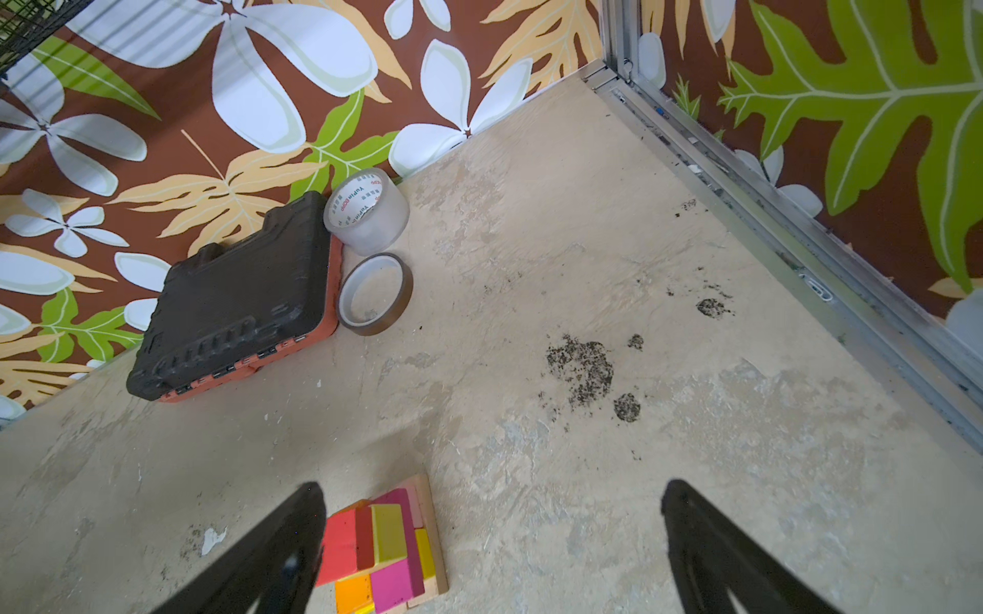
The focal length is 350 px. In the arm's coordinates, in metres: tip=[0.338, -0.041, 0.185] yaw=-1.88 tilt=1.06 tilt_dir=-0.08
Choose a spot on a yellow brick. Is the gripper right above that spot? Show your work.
Yellow brick: pixel (387, 531)
Where the gripper would land: (584, 518)
Offset right in the image ≈ -0.112 m
Offset up in the image ≈ -0.006 m
Image right, in the arm's axes = (cos(yaw), sin(yaw)) = (cos(-1.88), sin(-1.88)) = (-0.304, -0.953)
Image up, in the arm's axes = (-sin(yaw), cos(yaw)) = (0.953, -0.304)
Move = offset right × image right + offset up × image up = -0.112 × (-0.304, -0.953) + (-0.006) × (0.953, -0.304) = (0.028, 0.109) m
Goal = tip + move = (0.338, -0.041) + (0.028, 0.109) = (0.366, 0.068) m
Distance to move = √(0.028² + 0.109²) = 0.113 m
Lined up (within 0.02 m)? 0.113 ≥ 0.02, so no
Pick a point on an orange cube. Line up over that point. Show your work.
Orange cube: pixel (354, 590)
Where the gripper would land: (584, 518)
Offset right in the image ≈ -0.147 m
Offset up in the image ≈ -0.037 m
Image right, in the arm's axes = (cos(yaw), sin(yaw)) = (cos(-1.88), sin(-1.88)) = (-0.304, -0.953)
Image up, in the arm's axes = (-sin(yaw), cos(yaw)) = (0.953, -0.304)
Move = offset right × image right + offset up × image up = -0.147 × (-0.304, -0.953) + (-0.037) × (0.953, -0.304) = (0.009, 0.151) m
Goal = tip + move = (0.338, -0.041) + (0.009, 0.151) = (0.347, 0.110) m
Distance to move = √(0.009² + 0.151²) = 0.151 m
Lined up already (within 0.02 m)? 0.151 ≥ 0.02, so no
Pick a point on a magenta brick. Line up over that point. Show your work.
Magenta brick: pixel (396, 579)
Where the gripper would land: (584, 518)
Offset right in the image ≈ -0.115 m
Offset up in the image ≈ -0.030 m
Image right, in the arm's axes = (cos(yaw), sin(yaw)) = (cos(-1.88), sin(-1.88)) = (-0.304, -0.953)
Image up, in the arm's axes = (-sin(yaw), cos(yaw)) = (0.953, -0.304)
Move = offset right × image right + offset up × image up = -0.115 × (-0.304, -0.953) + (-0.030) × (0.953, -0.304) = (0.006, 0.119) m
Goal = tip + move = (0.338, -0.041) + (0.006, 0.119) = (0.344, 0.078) m
Distance to move = √(0.006² + 0.119²) = 0.119 m
Lined up already (within 0.02 m)? 0.119 ≥ 0.02, so no
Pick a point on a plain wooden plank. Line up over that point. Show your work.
Plain wooden plank: pixel (433, 553)
Where the gripper would land: (584, 518)
Offset right in the image ≈ -0.107 m
Offset up in the image ≈ -0.020 m
Image right, in the arm's axes = (cos(yaw), sin(yaw)) = (cos(-1.88), sin(-1.88)) = (-0.304, -0.953)
Image up, in the arm's axes = (-sin(yaw), cos(yaw)) = (0.953, -0.304)
Move = offset right × image right + offset up × image up = -0.107 × (-0.304, -0.953) + (-0.020) × (0.953, -0.304) = (0.013, 0.108) m
Goal = tip + move = (0.338, -0.041) + (0.013, 0.108) = (0.351, 0.067) m
Distance to move = √(0.013² + 0.108²) = 0.109 m
Lined up already (within 0.02 m)? 0.109 ≥ 0.02, so no
